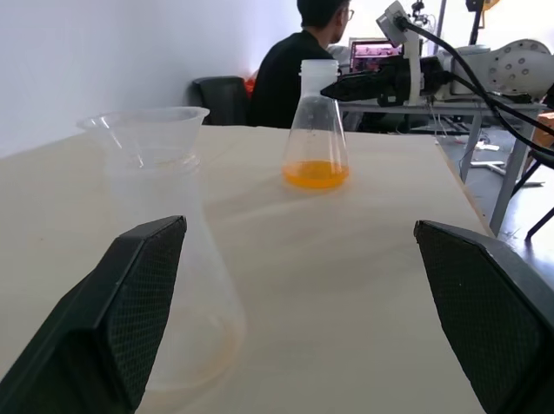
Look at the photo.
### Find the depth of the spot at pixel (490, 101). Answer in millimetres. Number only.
387

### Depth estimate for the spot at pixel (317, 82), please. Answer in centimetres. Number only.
37

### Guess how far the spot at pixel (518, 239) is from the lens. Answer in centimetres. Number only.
126

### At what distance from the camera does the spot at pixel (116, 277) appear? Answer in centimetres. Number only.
6

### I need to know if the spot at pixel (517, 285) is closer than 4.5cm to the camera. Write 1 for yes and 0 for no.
0

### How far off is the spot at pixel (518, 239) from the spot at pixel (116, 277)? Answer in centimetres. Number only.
152

